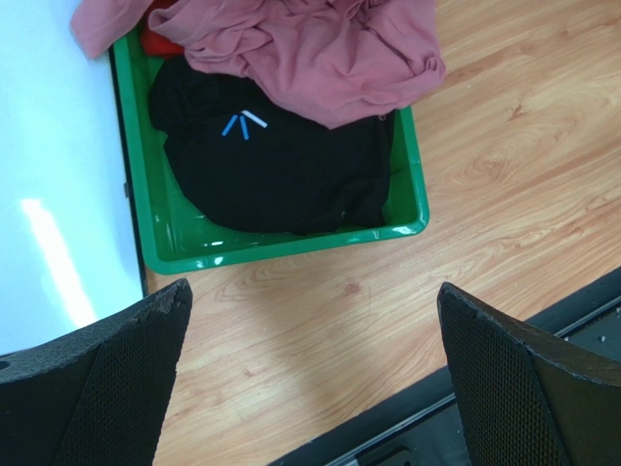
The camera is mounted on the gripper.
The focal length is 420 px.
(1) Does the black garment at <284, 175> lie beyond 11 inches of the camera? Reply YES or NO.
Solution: YES
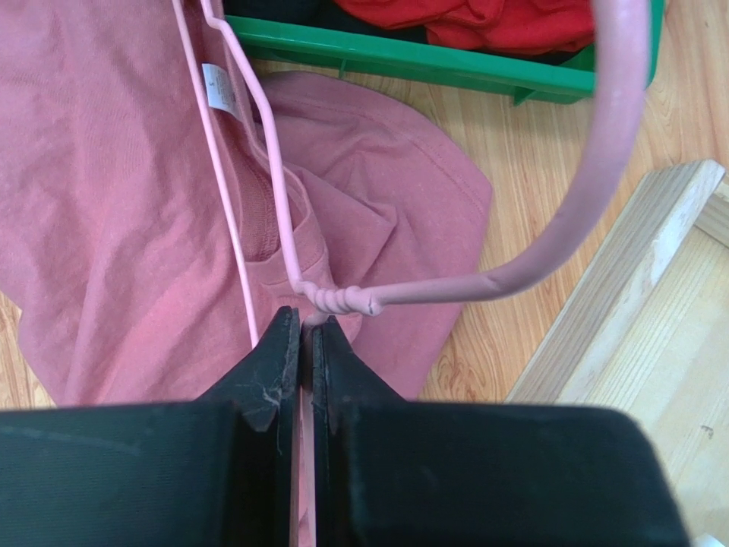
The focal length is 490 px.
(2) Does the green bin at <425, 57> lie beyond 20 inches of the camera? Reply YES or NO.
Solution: NO
